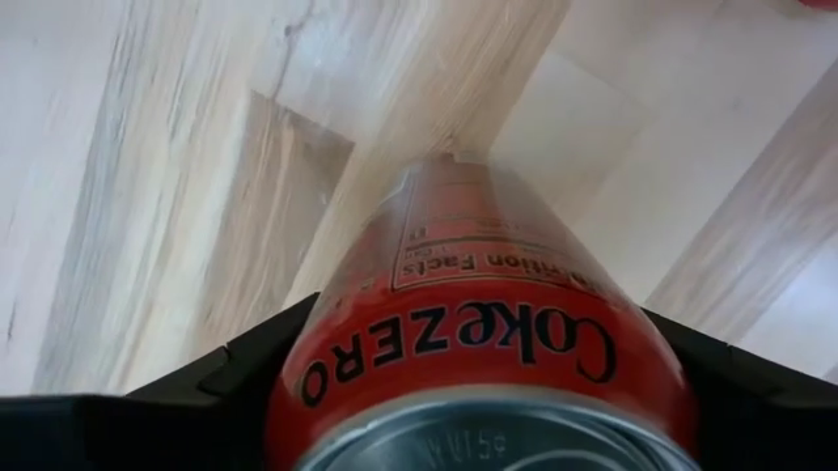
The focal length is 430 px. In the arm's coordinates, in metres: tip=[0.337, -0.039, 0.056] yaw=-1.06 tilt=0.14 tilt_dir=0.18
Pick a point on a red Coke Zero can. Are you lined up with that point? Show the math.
Red Coke Zero can: pixel (478, 353)
Spot straight below the gripper: (462, 313)
Error right in the image ≈ -0.005 m (as if seen from straight overhead; perspective puts the point's pixel right of the landing spot)
Error up in the image ≈ 0.016 m (as if seen from straight overhead; perspective puts the point's pixel below the landing spot)
Image right, in the arm's axes = (cos(yaw), sin(yaw)) = (cos(-1.06), sin(-1.06)) = (0.489, -0.872)
Image up, in the arm's axes = (-sin(yaw), cos(yaw)) = (0.872, 0.489)
Move = error right × image right + error up × image up = -0.005 × (0.489, -0.872) + 0.016 × (0.872, 0.489) = (0.012, 0.012) m
New position = tip + move = (0.337, -0.039) + (0.012, 0.012) = (0.349, -0.027) m
Distance to move = √(0.012² + 0.012²) = 0.017 m
Lined up (within 0.02 m)? 0.017 < 0.02, so yes
